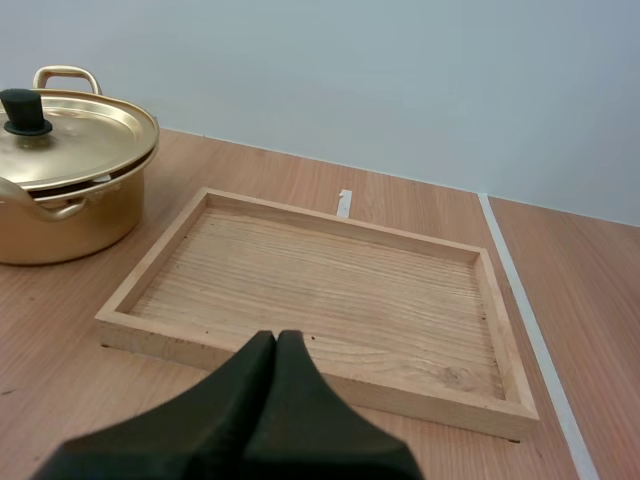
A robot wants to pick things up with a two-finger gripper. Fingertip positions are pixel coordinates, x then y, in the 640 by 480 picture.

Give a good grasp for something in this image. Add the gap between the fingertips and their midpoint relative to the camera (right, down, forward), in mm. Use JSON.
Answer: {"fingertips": [[464, 324], [525, 331]], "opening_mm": 48, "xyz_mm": [127, 62, 283]}

